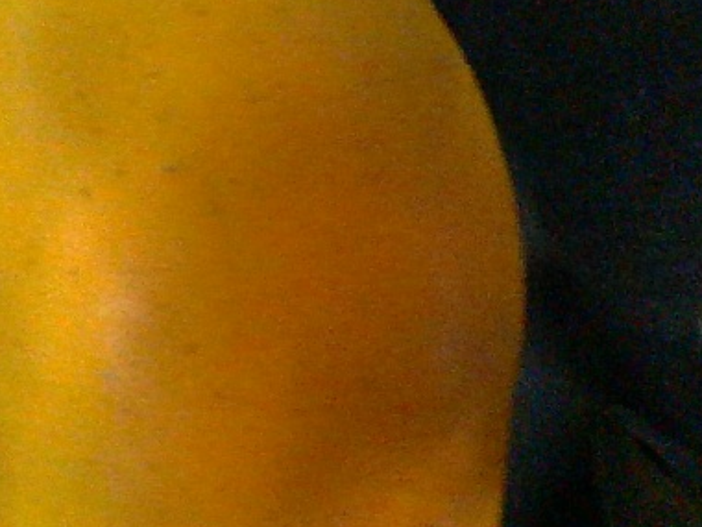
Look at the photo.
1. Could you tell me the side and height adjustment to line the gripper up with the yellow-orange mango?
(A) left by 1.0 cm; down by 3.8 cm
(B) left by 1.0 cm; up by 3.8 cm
(B) left by 1.0 cm; up by 3.8 cm
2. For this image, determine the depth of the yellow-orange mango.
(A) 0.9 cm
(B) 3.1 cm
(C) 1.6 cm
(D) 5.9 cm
(D) 5.9 cm
